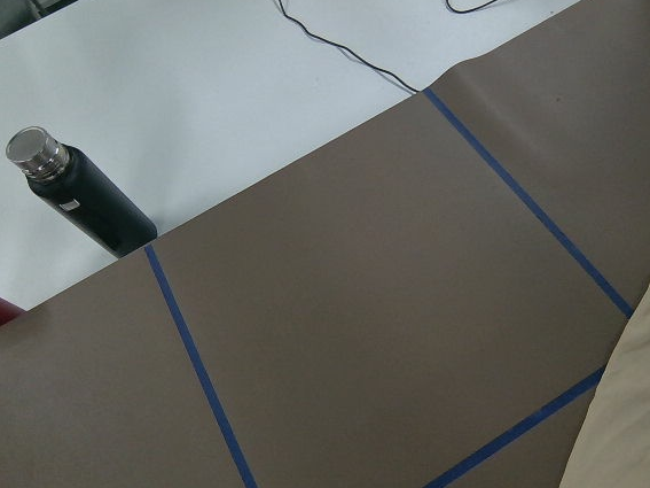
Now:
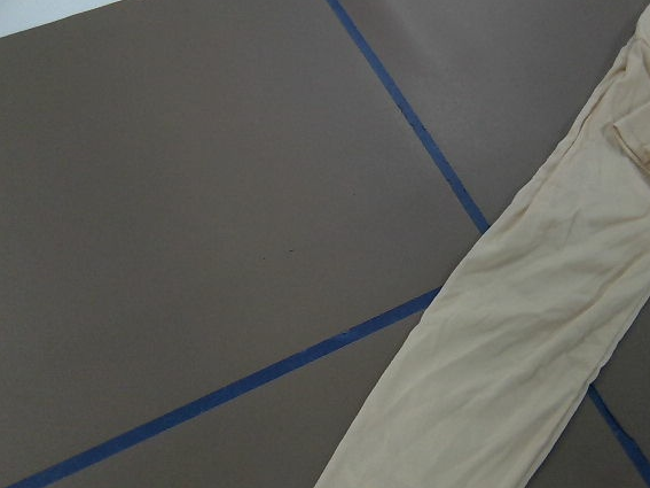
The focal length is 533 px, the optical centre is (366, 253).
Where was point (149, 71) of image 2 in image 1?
[337, 215]
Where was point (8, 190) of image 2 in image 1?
[261, 326]
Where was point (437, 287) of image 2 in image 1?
[602, 366]
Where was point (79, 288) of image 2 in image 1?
[333, 398]
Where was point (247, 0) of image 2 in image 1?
[396, 142]
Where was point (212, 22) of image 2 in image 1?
[374, 165]
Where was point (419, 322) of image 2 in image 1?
[594, 396]
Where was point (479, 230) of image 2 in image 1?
[624, 313]
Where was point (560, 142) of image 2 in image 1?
out of view
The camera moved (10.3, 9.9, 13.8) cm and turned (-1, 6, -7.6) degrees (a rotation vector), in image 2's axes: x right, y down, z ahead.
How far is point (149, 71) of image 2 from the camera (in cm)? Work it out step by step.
Match in image 1: (337, 215)
Lens distortion: small
With the camera's turn undone = (337, 215) rotated by (1, -6, 7.6) degrees = (287, 198)
Shift in x = 287 - 149 = 138 px
Pixels from centre = 287 - 366 = -79 px
Depth = (focal length × move right - pixels from centre × move ahead) / shift = (533 × 10.3 - (-79) × 13.8) / 138 = (5489.9 - (-1090.2)) / 138 = 6580.1 / 138 = 47.7 cm
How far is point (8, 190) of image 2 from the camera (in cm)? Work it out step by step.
Match in image 1: (261, 326)
Lens distortion: small
With the camera's turn undone = (261, 326) rotated by (1, -6, 7.6) degrees = (194, 300)
Shift in x = 194 - 8 = 186 px
Pixels from centre = 194 - 366 = -172 px
Depth = (focal length × move right - pixels from centre × move ahead) / shift = (533 × 10.3 - (-172) × 13.8) / 186 = (5489.9 - (-2373.6)) / 186 = 7863.5 / 186 = 42.3 cm
